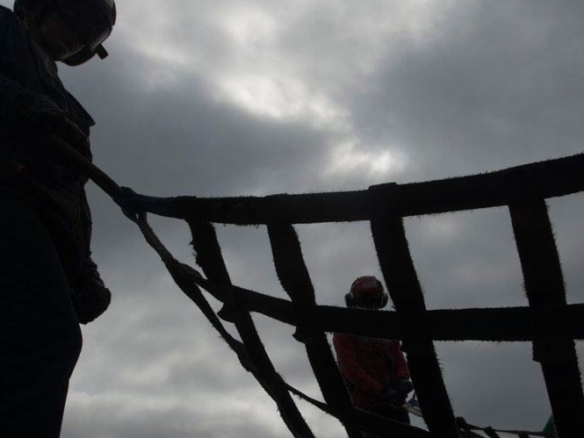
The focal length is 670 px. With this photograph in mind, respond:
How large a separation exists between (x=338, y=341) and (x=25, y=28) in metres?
3.64

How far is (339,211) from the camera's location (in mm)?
1435

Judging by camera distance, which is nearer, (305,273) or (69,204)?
(305,273)

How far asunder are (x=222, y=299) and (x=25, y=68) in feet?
3.59

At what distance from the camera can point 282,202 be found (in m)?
1.55

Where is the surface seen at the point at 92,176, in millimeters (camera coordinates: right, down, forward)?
(-628, -132, 2105)

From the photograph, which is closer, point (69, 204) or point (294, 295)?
point (294, 295)

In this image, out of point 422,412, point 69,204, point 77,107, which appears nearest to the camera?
point 422,412

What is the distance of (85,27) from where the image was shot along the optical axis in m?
2.65

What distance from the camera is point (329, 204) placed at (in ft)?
4.77

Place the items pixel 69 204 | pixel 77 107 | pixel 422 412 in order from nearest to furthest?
pixel 422 412 → pixel 69 204 → pixel 77 107

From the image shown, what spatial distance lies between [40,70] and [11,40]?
0.13 meters

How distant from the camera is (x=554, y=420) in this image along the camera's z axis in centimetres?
123

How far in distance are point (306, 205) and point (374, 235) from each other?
0.61 ft

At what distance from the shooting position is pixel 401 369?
5413 millimetres

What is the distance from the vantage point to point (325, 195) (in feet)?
4.79

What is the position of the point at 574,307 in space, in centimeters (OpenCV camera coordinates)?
(50, 16, 119)

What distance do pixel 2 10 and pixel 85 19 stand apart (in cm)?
38

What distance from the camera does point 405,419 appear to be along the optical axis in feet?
17.6

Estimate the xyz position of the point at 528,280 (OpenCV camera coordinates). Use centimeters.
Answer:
(43, 11, 122)

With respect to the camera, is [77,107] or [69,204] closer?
[69,204]

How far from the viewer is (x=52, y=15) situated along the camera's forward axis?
2589 mm

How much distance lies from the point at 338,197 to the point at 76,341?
31.9 inches
